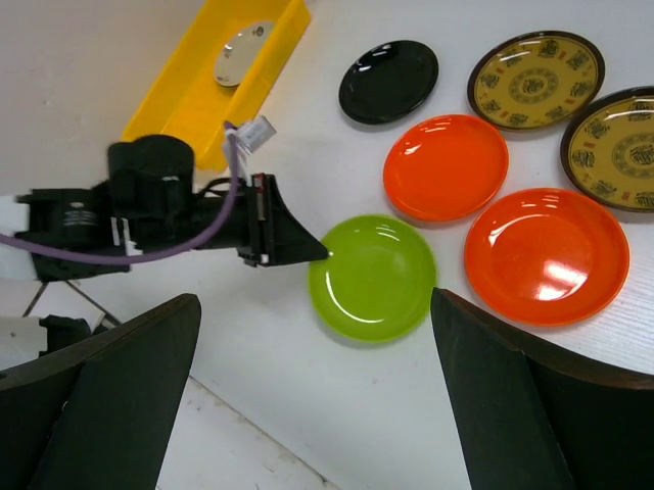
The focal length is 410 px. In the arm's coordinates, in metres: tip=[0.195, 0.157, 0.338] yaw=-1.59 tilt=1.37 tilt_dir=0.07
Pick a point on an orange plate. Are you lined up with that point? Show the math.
Orange plate: at (548, 252)
Where the gripper would land if lowered straight down: (453, 396)
Error right in the picture ≈ 0.116 m
Error up in the picture ≈ 0.132 m
Picture right, in the arm's axes = (cos(yaw), sin(yaw)) = (cos(-1.59), sin(-1.59)) = (-0.019, -1.000)
Picture up, in the arm's axes = (-sin(yaw), cos(yaw)) = (1.000, -0.019)
Move = error right × picture right + error up × picture up = 0.116 × (-0.019, -1.000) + 0.132 × (1.000, -0.019) = (0.130, -0.119) m
New position = tip + move = (0.195, 0.157) + (0.130, -0.119) = (0.325, 0.038) m
Distance to move = √(0.130² + (-0.119)²) = 0.176 m
Lined up (within 0.02 m)? 0.176 ≥ 0.02, so no
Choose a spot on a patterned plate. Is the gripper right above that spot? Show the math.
Patterned plate: at (607, 145)
Where the gripper would land if lowered straight down: (453, 396)
Error right in the picture ≈ 0.200 m
Error up in the picture ≈ 0.243 m
Picture right, in the arm's axes = (cos(yaw), sin(yaw)) = (cos(-1.59), sin(-1.59)) = (-0.019, -1.000)
Picture up, in the arm's axes = (-sin(yaw), cos(yaw)) = (1.000, -0.019)
Move = error right × picture right + error up × picture up = 0.200 × (-0.019, -1.000) + 0.243 × (1.000, -0.019) = (0.239, -0.205) m
New position = tip + move = (0.195, 0.157) + (0.239, -0.205) = (0.434, -0.048) m
Distance to move = √(0.239² + (-0.205)²) = 0.315 m
Lined up (within 0.02 m)? 0.315 ≥ 0.02, so no
